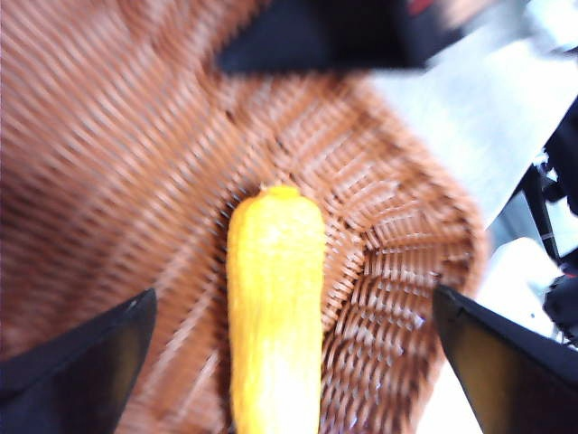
depth of the point at (103, 204)
=> 19.0 cm
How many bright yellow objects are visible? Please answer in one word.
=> One
distance from camera to the point at (114, 99)?
=> 20.3 cm
What's the range from the camera to the point at (83, 357)?
=> 7.2 cm
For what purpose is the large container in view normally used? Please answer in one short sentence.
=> It is a basket, which is normally used for holding or carrying items.
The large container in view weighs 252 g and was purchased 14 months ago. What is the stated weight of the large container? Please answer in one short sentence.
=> The stated weight of the large container is 252 g.
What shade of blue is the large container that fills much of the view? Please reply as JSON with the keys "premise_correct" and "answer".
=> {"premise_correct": false, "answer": "The container is not blue; it is brown."}
Tell me the distance from the viewpoint to the yellow corn at (275, 307).
=> 19.3 cm
